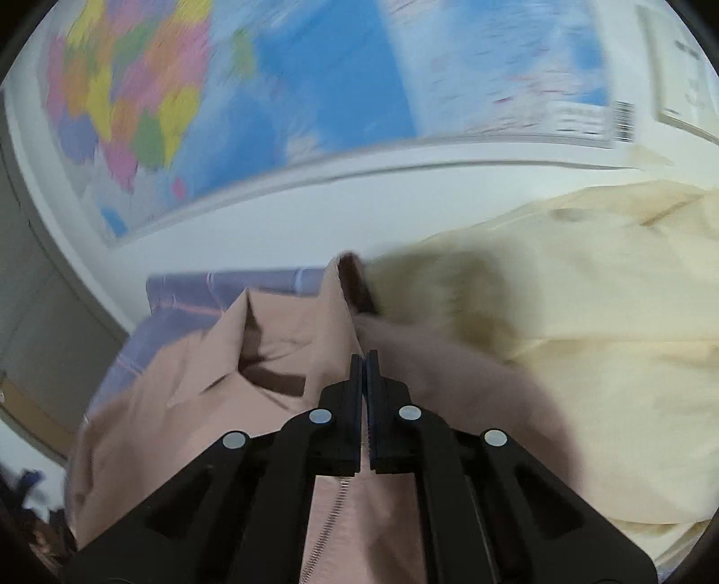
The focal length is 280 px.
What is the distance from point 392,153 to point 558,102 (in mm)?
114

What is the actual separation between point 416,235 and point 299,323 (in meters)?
0.13

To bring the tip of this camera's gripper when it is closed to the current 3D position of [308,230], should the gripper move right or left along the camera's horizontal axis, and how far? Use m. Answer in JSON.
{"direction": "left", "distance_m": 0.044}

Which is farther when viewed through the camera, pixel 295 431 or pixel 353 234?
pixel 353 234

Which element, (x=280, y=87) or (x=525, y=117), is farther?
(x=280, y=87)

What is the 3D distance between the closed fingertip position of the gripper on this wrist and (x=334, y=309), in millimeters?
39

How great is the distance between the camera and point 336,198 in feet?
0.65

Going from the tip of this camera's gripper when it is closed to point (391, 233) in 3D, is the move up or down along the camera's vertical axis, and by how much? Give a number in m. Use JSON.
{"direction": "up", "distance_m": 0.081}

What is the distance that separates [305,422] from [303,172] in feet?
0.60

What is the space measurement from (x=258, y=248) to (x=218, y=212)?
0.07 meters

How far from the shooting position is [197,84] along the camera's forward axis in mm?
167

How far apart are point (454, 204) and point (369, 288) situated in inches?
3.06

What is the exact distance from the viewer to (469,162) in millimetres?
145

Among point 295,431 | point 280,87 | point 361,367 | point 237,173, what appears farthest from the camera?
point 237,173

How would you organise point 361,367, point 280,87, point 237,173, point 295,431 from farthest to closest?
point 237,173, point 280,87, point 361,367, point 295,431

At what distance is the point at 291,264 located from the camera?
259mm

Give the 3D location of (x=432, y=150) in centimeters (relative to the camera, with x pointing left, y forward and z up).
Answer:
(-4.6, 15.0, 8.9)

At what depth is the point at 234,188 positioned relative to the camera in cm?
23.2

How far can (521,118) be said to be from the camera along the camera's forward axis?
11.4 cm

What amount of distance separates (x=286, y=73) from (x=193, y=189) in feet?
0.58

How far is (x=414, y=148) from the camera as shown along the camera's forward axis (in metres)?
0.15

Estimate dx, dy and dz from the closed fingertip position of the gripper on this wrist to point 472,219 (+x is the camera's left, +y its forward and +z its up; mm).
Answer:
(-73, 35, 86)

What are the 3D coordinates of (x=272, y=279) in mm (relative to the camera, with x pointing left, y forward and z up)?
(88, 271, 16)

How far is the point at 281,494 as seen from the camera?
0.151 feet

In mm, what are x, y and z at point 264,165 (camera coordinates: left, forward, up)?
(80, 205, 109)

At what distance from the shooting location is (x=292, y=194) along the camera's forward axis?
0.695 feet

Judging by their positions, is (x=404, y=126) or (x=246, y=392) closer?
(x=404, y=126)
